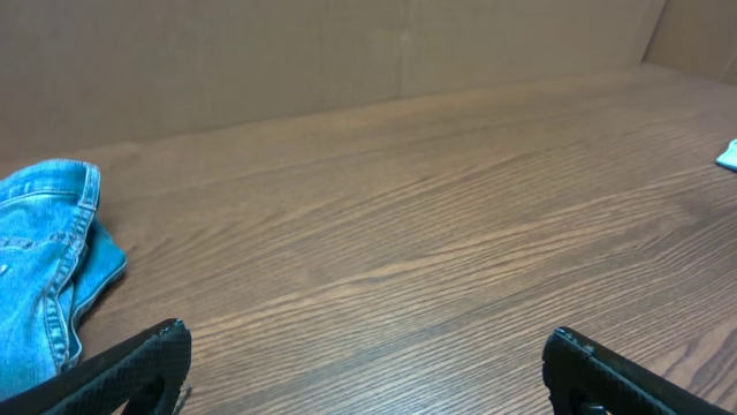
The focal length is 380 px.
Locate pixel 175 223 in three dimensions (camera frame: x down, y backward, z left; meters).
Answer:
(0.015, -0.391, 0.204)

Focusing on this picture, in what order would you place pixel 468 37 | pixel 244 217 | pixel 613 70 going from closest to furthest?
pixel 244 217 < pixel 468 37 < pixel 613 70

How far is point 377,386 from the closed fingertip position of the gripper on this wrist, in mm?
180

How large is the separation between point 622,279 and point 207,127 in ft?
1.873

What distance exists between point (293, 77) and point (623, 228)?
491 millimetres

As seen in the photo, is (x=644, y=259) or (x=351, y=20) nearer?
(x=644, y=259)

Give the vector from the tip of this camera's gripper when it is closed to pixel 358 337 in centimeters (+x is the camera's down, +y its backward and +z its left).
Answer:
(6.4, -18.8, 0.8)

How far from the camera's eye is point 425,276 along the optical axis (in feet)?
1.097

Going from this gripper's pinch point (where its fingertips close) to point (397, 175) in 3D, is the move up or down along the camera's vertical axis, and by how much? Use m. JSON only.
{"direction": "up", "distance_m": 0.075}

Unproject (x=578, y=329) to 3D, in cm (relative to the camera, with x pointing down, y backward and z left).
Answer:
(9.4, -29.0, -16.3)

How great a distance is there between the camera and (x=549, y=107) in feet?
2.164

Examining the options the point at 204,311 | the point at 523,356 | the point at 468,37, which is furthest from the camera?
the point at 468,37

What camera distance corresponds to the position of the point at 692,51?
2.664 ft

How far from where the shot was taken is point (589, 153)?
524mm

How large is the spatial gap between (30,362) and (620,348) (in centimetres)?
39.8

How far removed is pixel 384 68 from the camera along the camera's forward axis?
0.642 metres

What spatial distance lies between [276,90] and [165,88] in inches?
6.19

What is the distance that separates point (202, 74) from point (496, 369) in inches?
20.65

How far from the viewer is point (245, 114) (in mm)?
592

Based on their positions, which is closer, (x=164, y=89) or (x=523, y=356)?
(x=523, y=356)

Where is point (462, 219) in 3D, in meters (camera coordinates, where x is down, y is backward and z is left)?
(0.012, -0.400, -0.098)

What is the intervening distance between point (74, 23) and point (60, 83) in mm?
79

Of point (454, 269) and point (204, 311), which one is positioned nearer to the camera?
point (204, 311)

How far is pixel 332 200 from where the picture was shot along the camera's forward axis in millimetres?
428

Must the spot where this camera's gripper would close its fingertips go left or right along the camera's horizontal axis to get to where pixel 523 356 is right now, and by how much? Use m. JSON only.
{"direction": "right", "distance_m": 0.113}

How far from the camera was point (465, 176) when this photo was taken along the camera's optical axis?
18.50 inches

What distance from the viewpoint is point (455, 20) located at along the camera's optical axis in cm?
64.4
